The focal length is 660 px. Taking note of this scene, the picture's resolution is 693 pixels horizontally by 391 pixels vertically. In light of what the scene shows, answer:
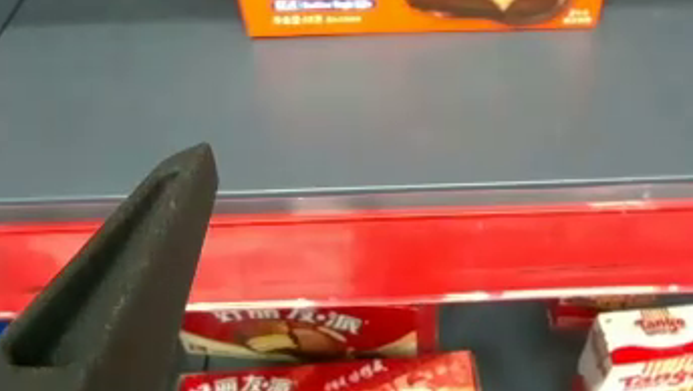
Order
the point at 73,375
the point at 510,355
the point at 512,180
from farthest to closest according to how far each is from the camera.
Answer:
the point at 510,355 > the point at 512,180 > the point at 73,375

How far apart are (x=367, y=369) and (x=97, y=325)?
1.570 ft

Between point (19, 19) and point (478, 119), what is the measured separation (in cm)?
24.4

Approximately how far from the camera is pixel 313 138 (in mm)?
286

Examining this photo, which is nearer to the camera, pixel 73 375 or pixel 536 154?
pixel 73 375

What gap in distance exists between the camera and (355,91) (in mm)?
304

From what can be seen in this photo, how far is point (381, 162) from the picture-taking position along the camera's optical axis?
272mm

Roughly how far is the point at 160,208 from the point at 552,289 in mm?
209

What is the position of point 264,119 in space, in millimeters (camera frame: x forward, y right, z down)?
(296, -35, -33)

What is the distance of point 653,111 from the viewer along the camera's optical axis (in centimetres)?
28.1

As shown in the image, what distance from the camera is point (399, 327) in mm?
573

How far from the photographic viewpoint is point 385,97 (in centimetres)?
29.9

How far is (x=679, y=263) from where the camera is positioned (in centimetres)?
26.4

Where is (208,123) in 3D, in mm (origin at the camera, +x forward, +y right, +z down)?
(297, -59, -31)

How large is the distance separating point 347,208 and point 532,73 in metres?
0.12

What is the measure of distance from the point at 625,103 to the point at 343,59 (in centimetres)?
13.5

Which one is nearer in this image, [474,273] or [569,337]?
[474,273]

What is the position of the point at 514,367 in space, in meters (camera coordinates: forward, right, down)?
(0.634, 0.166, 0.170)

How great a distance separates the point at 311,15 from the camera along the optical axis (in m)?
0.33

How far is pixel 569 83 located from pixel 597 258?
3.37 inches

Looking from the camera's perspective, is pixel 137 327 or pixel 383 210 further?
pixel 383 210

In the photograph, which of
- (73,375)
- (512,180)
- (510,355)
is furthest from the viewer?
(510,355)

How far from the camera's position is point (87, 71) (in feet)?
1.08
